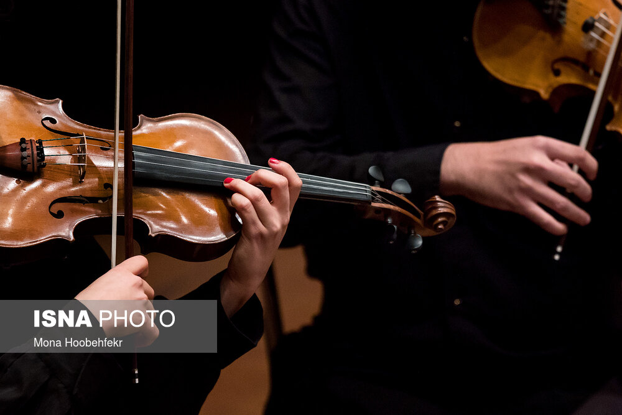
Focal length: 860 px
Question: For this image, determine the depth of the violin neck at (x=234, y=170).
Answer: 941mm

Question: Less than 500mm from the camera: is that where the violin string at (x=242, y=170) is? Answer yes or no.
Answer: no

Question: Measure how far the violin string at (x=242, y=170) and the violin neck at (x=234, y=170) are from each other.
Answer: 10mm

Question: I'd like the distance from the camera to the violin bridge at (x=82, y=158).
Answer: 876mm

Question: Can you tell me which is farther away, the spot at (x=255, y=313) or the spot at (x=6, y=235)?
Answer: the spot at (x=255, y=313)

Question: Give me the range from the camera to the spot at (x=81, y=198).
Answer: 862mm

